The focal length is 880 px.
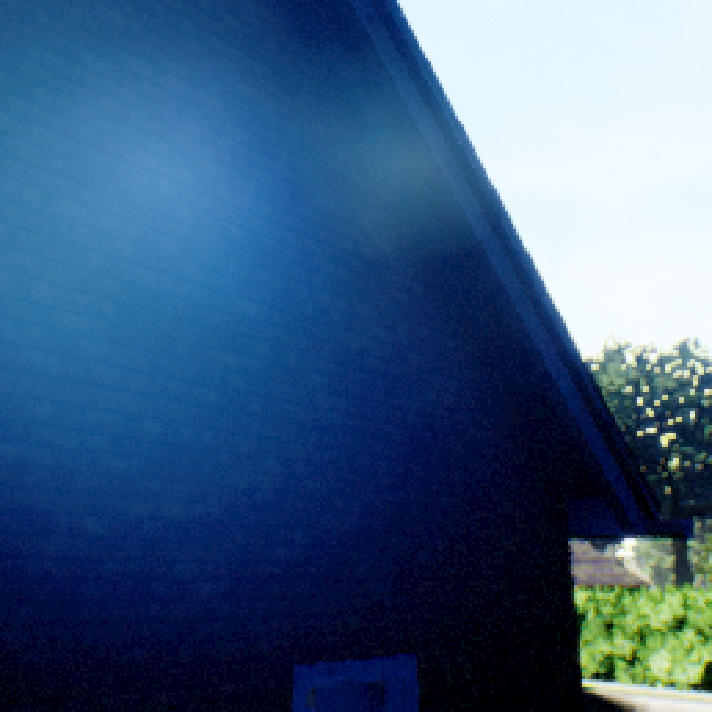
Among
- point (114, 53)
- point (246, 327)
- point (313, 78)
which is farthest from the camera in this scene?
point (313, 78)

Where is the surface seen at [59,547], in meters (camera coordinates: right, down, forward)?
(-1.16, 0.71, 3.58)

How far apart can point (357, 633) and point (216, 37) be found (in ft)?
10.6

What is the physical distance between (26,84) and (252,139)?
1.43m

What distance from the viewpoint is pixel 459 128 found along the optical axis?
5.41 meters

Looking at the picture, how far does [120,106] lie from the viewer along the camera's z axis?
4000mm

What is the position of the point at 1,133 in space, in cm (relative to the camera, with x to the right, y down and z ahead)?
(-148, -92, 348)

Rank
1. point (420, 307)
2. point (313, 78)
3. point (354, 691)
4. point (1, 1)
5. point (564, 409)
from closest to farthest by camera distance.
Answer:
point (1, 1) < point (313, 78) < point (420, 307) < point (564, 409) < point (354, 691)

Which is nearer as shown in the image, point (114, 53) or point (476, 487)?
point (114, 53)

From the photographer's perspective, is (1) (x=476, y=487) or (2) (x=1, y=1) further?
(1) (x=476, y=487)

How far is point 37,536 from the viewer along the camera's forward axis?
351 cm

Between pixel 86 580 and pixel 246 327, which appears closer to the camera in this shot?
pixel 86 580

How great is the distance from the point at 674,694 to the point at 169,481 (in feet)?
123

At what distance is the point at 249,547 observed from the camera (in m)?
4.41

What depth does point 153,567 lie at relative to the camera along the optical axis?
12.9 ft

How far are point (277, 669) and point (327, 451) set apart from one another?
106 centimetres

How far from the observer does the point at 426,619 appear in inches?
217

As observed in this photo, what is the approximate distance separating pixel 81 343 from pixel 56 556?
820 millimetres

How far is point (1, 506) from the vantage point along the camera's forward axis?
3.39m

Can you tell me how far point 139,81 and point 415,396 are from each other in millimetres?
2647

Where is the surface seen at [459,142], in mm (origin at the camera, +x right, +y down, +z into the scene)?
(635, -1342, 5383)

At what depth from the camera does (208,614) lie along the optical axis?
13.7ft

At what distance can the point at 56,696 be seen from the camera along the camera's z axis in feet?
11.6
